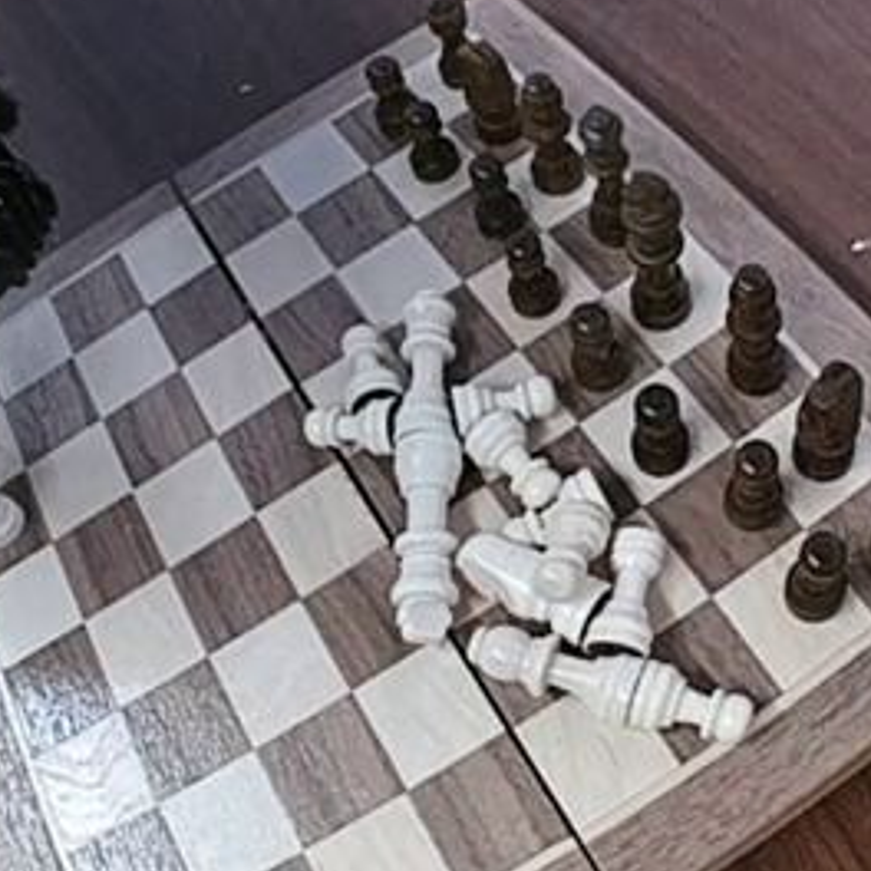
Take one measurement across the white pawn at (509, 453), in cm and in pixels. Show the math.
Real size: about 2.8 cm
Endpoints: (476, 420), (553, 497)
Apparent size = sqrt((553 - 476)^2 + (497 - 420)^2) = 109 px
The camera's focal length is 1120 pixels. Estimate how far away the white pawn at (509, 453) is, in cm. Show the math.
Depth = focal length * real size / apparent size = 1120 * 2.8 / 109 = 28.8 cm
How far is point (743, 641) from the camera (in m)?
0.247
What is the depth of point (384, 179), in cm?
36.6
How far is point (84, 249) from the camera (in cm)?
39.7
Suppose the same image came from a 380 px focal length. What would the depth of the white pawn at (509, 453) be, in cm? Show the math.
Depth = focal length * real size / apparent size = 380 * 2.8 / 109 = 9.8 cm
